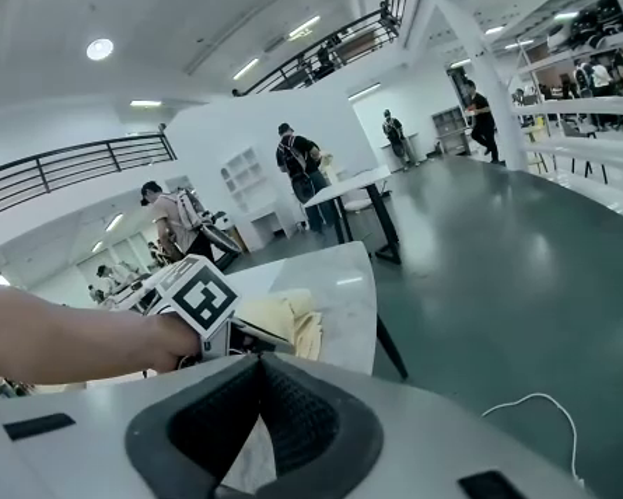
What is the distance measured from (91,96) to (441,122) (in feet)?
28.356

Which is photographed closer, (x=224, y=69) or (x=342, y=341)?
(x=342, y=341)

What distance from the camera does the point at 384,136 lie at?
5.432 m

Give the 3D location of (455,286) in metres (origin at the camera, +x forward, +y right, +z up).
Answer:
(1.350, 0.979, -0.244)

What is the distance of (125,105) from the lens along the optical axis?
13.233ft

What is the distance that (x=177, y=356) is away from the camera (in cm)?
20.1

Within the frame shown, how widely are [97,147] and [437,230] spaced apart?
5914mm

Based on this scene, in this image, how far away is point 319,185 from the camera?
3.175 m

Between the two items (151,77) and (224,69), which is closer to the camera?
(151,77)

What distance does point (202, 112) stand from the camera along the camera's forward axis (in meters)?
3.722

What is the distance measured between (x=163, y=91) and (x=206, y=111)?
2.669m

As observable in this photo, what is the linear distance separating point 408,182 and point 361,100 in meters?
3.002

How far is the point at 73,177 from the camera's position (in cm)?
223.4

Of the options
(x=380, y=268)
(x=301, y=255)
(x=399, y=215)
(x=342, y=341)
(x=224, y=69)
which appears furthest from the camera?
(x=224, y=69)

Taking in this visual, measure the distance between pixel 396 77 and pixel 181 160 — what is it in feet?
19.761

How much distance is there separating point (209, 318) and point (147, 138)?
5926mm

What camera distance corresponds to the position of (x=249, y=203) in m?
4.296

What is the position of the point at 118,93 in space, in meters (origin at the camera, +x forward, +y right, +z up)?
(3.051, -4.480, 3.961)

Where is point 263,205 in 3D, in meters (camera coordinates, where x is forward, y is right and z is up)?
(4.236, -0.963, 0.920)

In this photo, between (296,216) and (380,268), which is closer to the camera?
(380,268)

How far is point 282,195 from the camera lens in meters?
4.077

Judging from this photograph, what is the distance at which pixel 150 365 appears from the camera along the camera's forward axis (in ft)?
0.601

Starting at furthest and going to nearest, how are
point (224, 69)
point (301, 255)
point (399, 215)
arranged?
point (224, 69) → point (399, 215) → point (301, 255)
